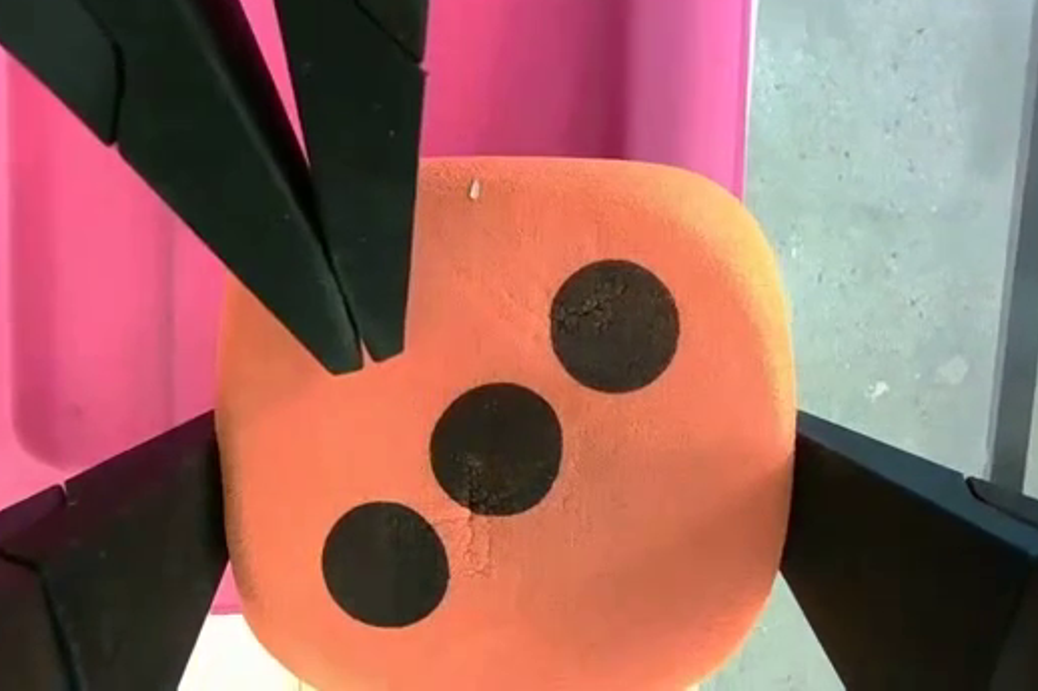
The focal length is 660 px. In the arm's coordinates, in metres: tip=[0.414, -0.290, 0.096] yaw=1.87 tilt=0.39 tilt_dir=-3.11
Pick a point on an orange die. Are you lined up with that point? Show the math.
Orange die: at (499, 431)
Spot straight below the gripper: (512, 439)
Gap right in the picture ≈ -0.007 m
Gap up in the picture ≈ 0.004 m
Picture right, in the arm's axes = (cos(yaw), sin(yaw)) = (cos(1.87), sin(1.87)) = (-0.295, 0.956)
Picture up, in the arm's axes = (-sin(yaw), cos(yaw)) = (-0.956, -0.295)
Move = gap right × picture right + gap up × picture up = -0.007 × (-0.295, 0.956) + 0.004 × (-0.956, -0.295) = (-0.002, -0.008) m
Target = tip + move = (0.414, -0.290) + (-0.002, -0.008) = (0.412, -0.298) m
Length of the move = √((-0.002)² + (-0.008)²) = 0.008 m
Lined up (within 0.02 m)? 0.008 < 0.02, so yes
